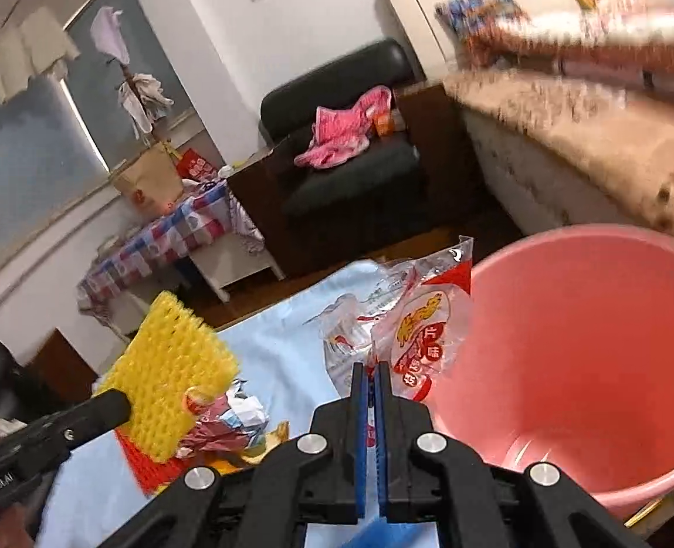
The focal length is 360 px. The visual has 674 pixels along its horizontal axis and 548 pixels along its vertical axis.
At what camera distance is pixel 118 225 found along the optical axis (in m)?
2.215

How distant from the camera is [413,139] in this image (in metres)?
1.212

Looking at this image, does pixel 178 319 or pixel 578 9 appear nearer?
pixel 178 319

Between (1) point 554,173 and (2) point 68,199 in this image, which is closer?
(1) point 554,173

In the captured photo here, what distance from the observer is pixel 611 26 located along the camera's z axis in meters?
0.455

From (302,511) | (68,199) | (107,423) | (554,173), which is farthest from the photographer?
(68,199)

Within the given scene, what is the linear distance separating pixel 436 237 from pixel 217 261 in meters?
1.021

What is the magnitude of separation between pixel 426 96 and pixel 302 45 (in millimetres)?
970

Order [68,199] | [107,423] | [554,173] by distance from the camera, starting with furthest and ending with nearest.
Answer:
[68,199] → [554,173] → [107,423]

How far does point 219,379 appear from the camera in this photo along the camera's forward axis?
0.162 m

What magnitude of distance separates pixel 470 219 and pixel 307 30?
1.335 metres

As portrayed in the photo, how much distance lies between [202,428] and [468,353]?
0.215 meters

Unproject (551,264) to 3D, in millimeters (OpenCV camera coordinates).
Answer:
(178, -9, 264)

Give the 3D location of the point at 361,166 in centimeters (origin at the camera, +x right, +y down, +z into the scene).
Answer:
(8.6, -40.2, 131.7)

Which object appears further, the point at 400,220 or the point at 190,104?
the point at 190,104

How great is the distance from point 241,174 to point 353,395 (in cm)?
138.6

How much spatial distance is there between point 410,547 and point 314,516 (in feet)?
0.456

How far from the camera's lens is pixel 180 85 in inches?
71.11

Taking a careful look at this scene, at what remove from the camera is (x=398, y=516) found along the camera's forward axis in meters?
0.062

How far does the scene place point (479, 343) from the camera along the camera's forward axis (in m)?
0.273

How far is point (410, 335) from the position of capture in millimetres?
134

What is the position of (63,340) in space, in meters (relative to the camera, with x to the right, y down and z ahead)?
(-0.985, 0.222, 1.000)

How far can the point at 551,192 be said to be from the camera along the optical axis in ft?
1.942
